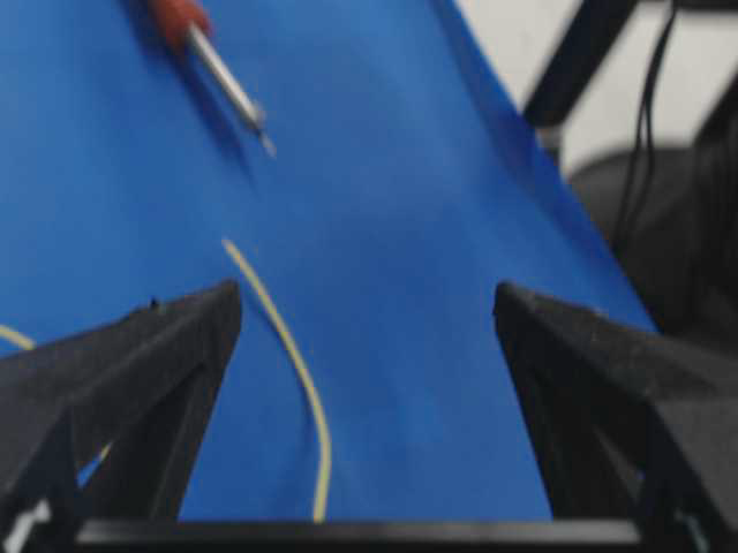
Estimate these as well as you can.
est. distance pixel (x=272, y=407) to the solder at pixel (x=305, y=375) ... 0.7in
camera-to-pixel (x=424, y=252) distance ... 14.0in
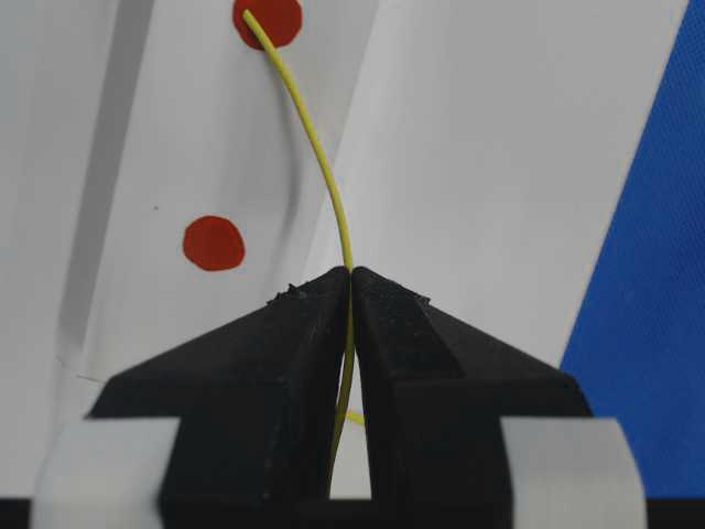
est. distance pixel (x=676, y=332) to pixel (x=187, y=148) ... 6.6in
camera-to-pixel (x=139, y=509) distance ... 2.4in
